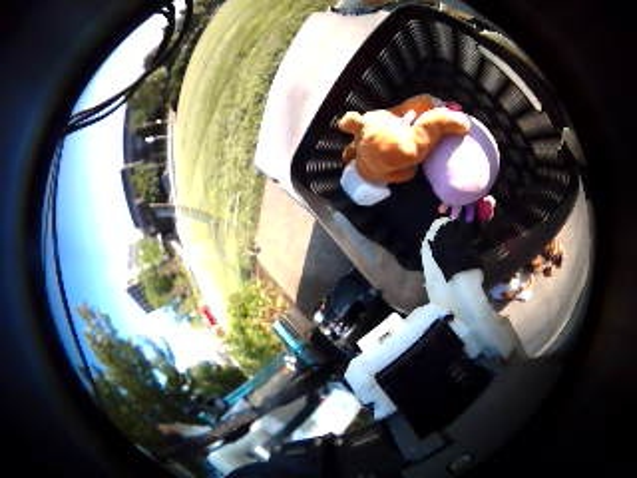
Q: At what distance from the camera does the spot at pixel (251,110) appear, in metres? No need to be exact.
A: 1.1
Q: What distance separates the spot at pixel (247,317) from the camera, in metres? No need to be exact.
A: 1.7
Q: Tell me how far into the scene the spot at pixel (223,114) sits, measured from the camera. Give it in metres. No need to be exact.
A: 1.5
Q: What distance is the spot at pixel (295,212) from the camera at, in metres? No need to be exact.
A: 1.2
Q: Find the real distance, not the image one, between the spot at pixel (247,317) and the spot at pixel (251,110). Give it in metres. No need to be exact.
A: 2.3
Q: Looking at this photo, what's the depth of the spot at pixel (329,269), in metres? No need to be exact.
A: 1.2
Q: What is the true 3D distance from the spot at pixel (295,212) to the spot at pixel (223,114), in metres? No need to be exact.
A: 1.9
